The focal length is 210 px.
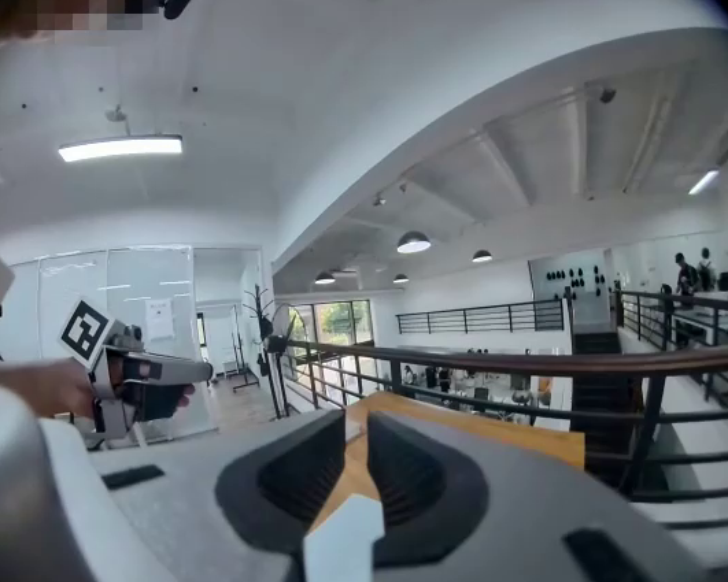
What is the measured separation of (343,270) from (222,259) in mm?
3385

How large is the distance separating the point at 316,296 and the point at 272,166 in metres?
3.834

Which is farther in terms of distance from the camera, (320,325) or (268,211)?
(320,325)

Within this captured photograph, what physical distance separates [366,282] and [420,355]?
507.5 cm

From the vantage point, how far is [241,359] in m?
4.434

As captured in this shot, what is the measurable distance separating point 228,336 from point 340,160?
16.355ft

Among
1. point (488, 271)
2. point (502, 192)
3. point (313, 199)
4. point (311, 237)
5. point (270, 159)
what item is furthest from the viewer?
point (488, 271)

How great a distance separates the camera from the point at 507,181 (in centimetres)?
377.4

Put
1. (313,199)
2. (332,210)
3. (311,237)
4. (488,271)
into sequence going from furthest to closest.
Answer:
1. (488,271)
2. (311,237)
3. (313,199)
4. (332,210)

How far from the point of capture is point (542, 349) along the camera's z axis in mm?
4610

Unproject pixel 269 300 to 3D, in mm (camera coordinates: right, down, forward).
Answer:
(-1312, 119, 2734)

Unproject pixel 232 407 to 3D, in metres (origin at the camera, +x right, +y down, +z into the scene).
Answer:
(-2.133, 1.839, 2.698)

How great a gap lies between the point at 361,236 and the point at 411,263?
2678 millimetres

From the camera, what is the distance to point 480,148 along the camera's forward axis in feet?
9.619

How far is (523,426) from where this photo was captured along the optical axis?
0.550 meters

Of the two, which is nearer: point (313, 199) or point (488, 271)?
point (313, 199)

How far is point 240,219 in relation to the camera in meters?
2.651

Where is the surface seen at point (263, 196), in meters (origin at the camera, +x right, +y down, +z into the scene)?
(-1.516, -1.473, 2.901)

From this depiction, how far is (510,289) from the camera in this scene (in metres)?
5.566

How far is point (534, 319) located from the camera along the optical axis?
5.106 meters

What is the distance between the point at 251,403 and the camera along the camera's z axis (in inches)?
112.79

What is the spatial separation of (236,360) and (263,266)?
10.836ft

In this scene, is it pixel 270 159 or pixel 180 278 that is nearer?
pixel 180 278
